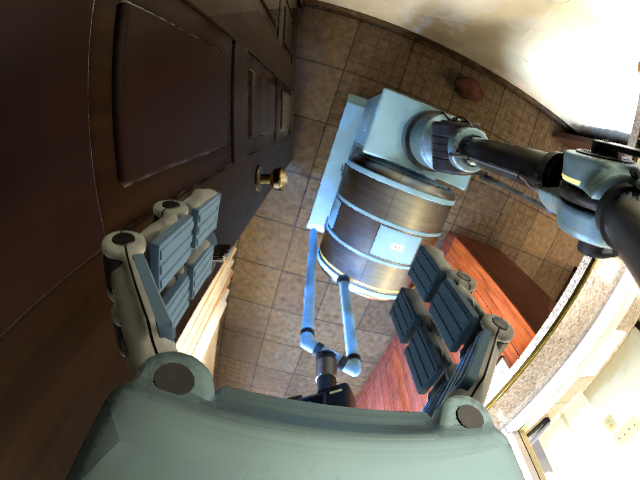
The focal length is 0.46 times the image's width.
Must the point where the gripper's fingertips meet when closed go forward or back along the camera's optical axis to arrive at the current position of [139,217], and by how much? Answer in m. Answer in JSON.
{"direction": "forward", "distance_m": 0.068}

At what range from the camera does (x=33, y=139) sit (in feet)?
0.303

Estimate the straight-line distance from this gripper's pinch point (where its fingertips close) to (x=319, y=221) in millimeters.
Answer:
1345

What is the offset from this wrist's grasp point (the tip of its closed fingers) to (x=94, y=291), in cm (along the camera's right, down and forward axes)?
(-14.3, 2.1, 0.3)

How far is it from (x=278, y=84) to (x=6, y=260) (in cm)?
92.3

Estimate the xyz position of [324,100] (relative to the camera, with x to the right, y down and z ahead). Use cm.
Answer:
(2.3, -71.0, 139.6)

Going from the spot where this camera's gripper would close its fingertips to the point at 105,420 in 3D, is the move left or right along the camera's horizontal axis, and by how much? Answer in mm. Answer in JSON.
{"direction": "left", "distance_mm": 29}

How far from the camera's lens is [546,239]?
1689 millimetres

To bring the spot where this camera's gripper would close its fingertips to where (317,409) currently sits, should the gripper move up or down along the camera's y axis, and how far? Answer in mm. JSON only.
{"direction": "down", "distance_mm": 20}

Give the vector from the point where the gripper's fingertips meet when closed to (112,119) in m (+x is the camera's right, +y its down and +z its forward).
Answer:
(-0.144, -0.099, 0.015)

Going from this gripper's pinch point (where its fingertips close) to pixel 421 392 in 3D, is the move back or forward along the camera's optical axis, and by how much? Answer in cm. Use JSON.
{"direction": "back", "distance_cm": 3.5}

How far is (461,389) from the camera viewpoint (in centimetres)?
6.8

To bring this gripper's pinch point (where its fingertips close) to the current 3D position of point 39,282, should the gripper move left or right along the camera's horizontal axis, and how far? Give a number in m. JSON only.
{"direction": "left", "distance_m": 0.142}

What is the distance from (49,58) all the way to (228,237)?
386 millimetres

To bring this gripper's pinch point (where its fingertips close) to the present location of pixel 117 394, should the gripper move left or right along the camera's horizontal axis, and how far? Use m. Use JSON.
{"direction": "left", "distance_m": 0.030}

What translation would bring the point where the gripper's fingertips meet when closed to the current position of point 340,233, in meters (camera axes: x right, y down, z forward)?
(0.076, -0.036, 0.891)

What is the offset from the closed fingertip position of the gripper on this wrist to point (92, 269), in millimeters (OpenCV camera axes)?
(-142, 6, 2)

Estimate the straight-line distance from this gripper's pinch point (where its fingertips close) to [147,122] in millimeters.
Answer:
181

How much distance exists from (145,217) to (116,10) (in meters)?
0.170

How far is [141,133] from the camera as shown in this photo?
0.194 m
